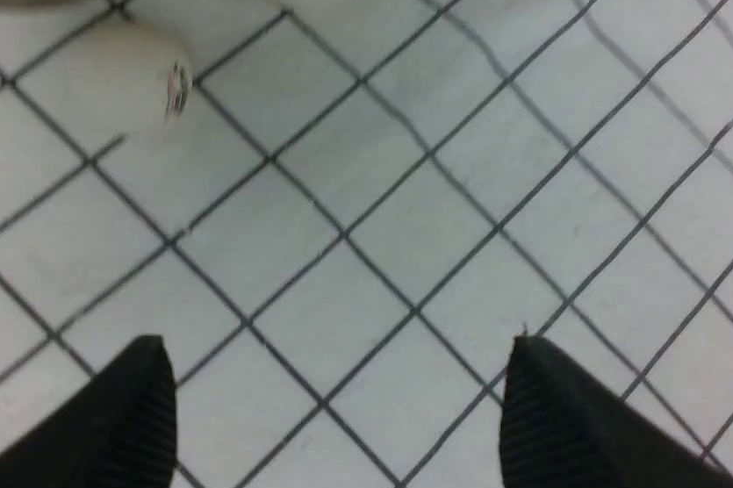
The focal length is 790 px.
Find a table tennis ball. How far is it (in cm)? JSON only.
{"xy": [129, 78], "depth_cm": 29.0}
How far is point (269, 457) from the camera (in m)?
0.283
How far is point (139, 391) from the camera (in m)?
0.095
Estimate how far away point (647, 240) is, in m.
0.331
